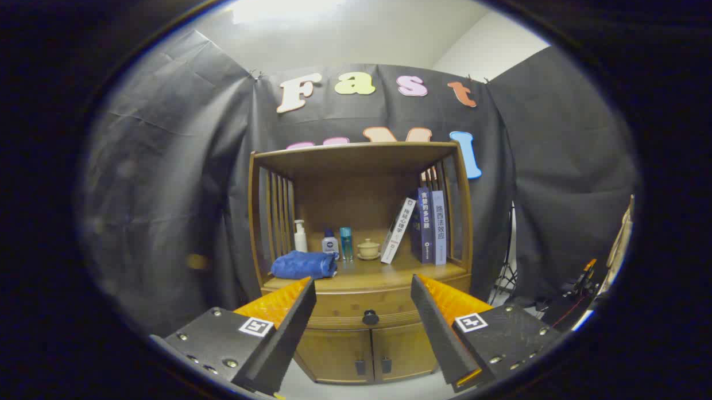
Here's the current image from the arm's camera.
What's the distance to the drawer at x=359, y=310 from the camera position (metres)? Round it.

0.37

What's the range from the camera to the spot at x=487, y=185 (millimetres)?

844

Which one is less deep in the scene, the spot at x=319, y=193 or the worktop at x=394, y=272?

worktop at x=394, y=272

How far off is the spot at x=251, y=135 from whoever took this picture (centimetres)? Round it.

86

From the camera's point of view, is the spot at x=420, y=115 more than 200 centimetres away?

no

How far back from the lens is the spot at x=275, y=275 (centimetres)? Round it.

45

